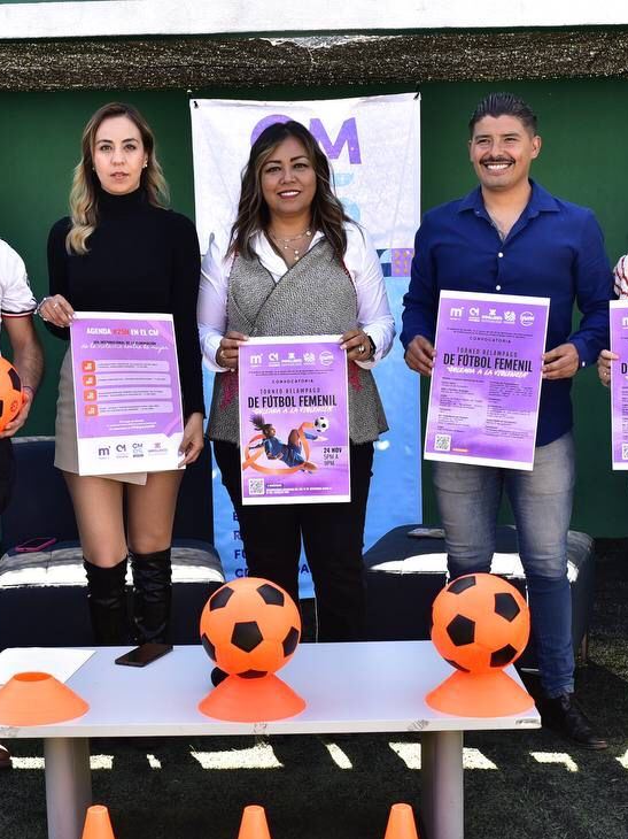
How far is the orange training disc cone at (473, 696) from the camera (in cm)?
260.4
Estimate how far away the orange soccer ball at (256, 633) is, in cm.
258.4
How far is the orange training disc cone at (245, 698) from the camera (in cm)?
260.7
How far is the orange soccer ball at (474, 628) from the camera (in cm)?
260.0
